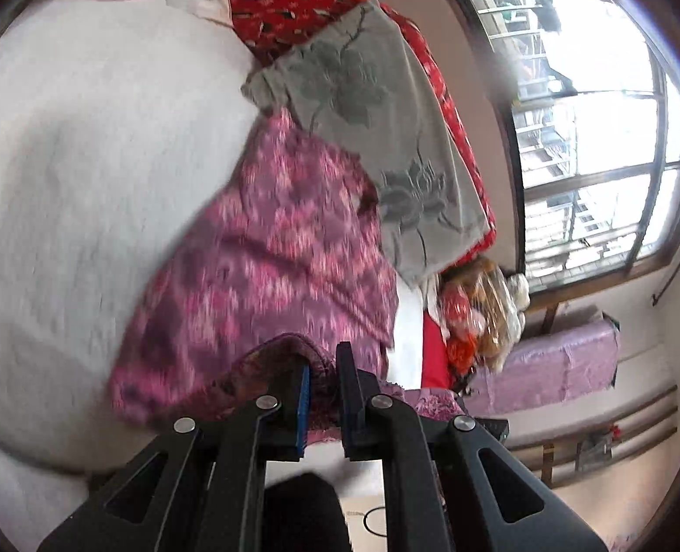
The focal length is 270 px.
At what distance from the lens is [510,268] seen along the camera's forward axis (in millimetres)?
1201

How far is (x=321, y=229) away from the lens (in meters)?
0.321

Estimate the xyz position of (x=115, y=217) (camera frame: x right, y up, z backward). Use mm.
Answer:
(-157, 42, -136)

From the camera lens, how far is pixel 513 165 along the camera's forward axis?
72.9 cm

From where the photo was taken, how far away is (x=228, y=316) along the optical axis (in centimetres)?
21.1

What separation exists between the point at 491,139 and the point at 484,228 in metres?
0.350

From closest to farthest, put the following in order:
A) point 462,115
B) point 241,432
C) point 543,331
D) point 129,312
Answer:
1. point 241,432
2. point 129,312
3. point 462,115
4. point 543,331

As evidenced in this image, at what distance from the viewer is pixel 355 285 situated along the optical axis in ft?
1.237

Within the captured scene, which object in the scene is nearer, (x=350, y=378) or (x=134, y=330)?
(x=350, y=378)

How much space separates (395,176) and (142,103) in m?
0.406

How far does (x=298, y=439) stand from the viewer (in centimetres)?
6.4

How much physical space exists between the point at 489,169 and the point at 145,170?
0.956 metres

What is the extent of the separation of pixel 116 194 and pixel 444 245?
616mm

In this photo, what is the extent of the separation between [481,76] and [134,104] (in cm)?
79.0

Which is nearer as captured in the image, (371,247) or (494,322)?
(371,247)

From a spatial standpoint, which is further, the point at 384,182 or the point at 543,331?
the point at 543,331

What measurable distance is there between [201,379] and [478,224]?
2.051 ft

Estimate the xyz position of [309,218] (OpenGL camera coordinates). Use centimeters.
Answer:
(-3.5, 6.7, -30.6)

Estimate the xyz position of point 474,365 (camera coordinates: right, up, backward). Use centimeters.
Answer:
(65.8, -42.8, -113.1)

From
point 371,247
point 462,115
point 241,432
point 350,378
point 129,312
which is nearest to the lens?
point 241,432

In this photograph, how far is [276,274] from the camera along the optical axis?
0.269 m

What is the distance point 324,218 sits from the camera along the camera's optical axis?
33.0 centimetres

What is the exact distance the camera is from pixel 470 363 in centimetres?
108.0
